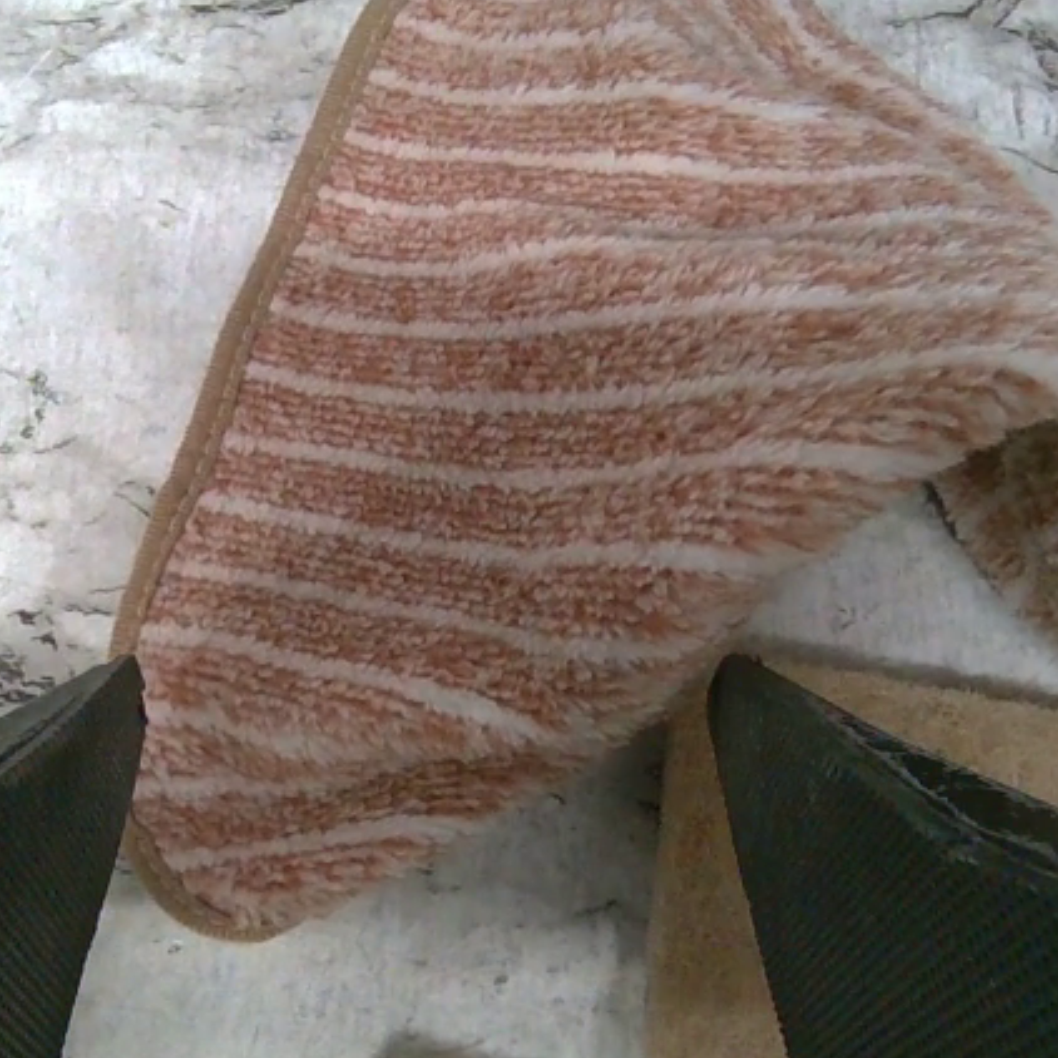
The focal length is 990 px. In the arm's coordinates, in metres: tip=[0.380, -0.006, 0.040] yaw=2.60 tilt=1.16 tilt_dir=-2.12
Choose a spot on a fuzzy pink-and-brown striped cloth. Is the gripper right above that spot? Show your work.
Fuzzy pink-and-brown striped cloth: at (633, 289)
Where the gripper would land: (406, 698)
Offset right in the picture ≈ 0.036 m
Offset up in the picture ≈ 0.061 m
Picture right, in the arm's axes = (cos(yaw), sin(yaw)) = (cos(2.60), sin(2.60)) = (-0.857, 0.516)
Picture up, in the arm's axes = (-sin(yaw), cos(yaw)) = (-0.516, -0.857)
Move = offset right × picture right + offset up × picture up = 0.036 × (-0.857, 0.516) + 0.061 × (-0.516, -0.857) = (-0.062, -0.034) m
Goal = tip + move = (0.380, -0.006) + (-0.062, -0.034) = (0.318, -0.040) m
Distance to move = √((-0.062)² + (-0.034)²) = 0.071 m
Lined up (within 0.02 m)? 0.071 ≥ 0.02, so no
